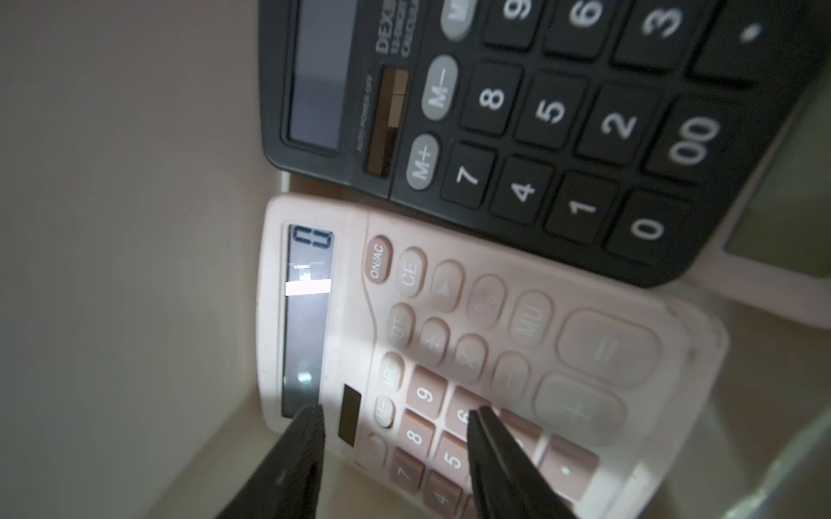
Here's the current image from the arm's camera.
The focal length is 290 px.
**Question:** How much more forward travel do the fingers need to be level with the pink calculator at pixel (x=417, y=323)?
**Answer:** 22 mm

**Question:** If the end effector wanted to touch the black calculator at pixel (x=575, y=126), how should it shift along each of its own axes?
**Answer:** right by 46 mm / up by 83 mm / forward by 23 mm

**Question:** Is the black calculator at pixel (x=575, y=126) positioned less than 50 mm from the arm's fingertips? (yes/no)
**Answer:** no

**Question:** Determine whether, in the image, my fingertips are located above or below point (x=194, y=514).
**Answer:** above

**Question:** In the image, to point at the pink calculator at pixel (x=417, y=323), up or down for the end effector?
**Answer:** up

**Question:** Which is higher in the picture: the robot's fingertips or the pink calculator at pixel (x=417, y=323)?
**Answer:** the pink calculator at pixel (x=417, y=323)

